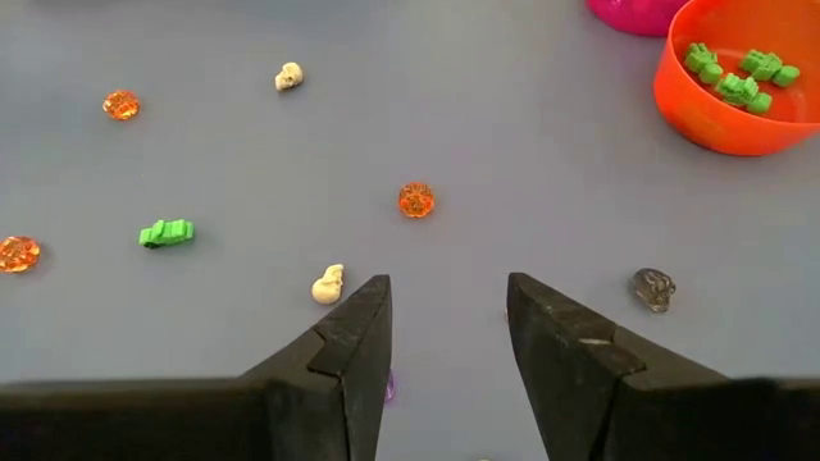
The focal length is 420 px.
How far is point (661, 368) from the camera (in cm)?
6.0
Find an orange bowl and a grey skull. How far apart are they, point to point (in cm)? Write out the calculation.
Orange bowl: pixel (718, 122), depth ≈ 25.0 cm
Grey skull: pixel (651, 288), depth ≈ 22.8 cm
Gap across the image ≈ 11.1 cm
Depth gap = 25.0 - 22.8 = 2.2 cm
Straight-line distance = √(gap across the image² + depth gap²) = √(11.1² + 2.2²) = 11.3 cm
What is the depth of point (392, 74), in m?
0.321
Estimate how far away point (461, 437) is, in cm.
21.1
